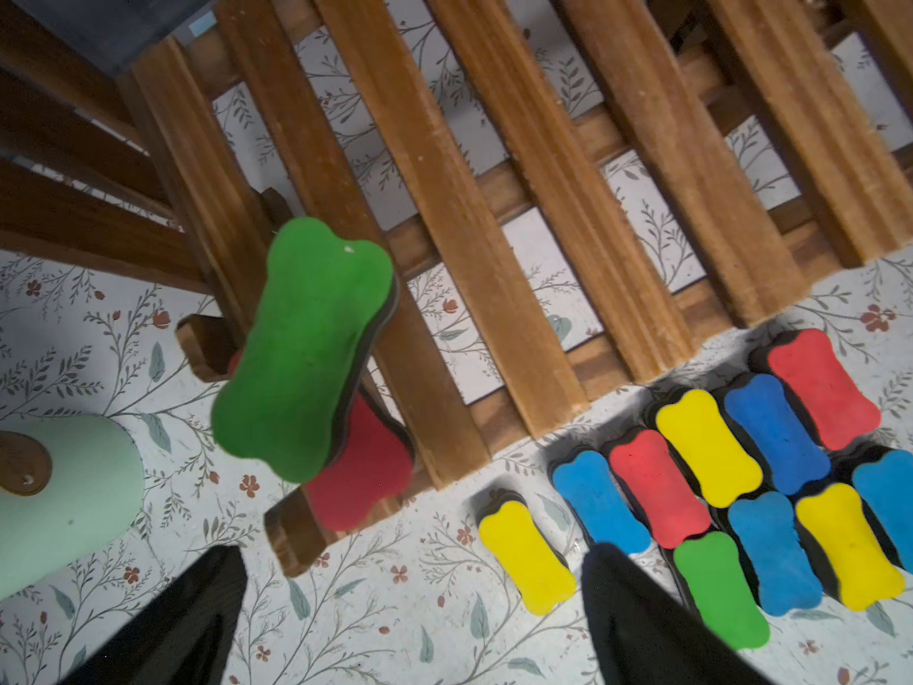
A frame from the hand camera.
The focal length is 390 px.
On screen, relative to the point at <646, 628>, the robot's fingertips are higher.
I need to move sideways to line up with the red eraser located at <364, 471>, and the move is 0.6 inches to the left.
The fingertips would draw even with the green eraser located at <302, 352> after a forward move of 1.4 inches.
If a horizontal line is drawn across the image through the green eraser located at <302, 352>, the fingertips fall below it.
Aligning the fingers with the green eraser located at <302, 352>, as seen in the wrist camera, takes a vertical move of 1.4 inches up.
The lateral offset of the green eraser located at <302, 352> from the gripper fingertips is 1.2 inches to the left.
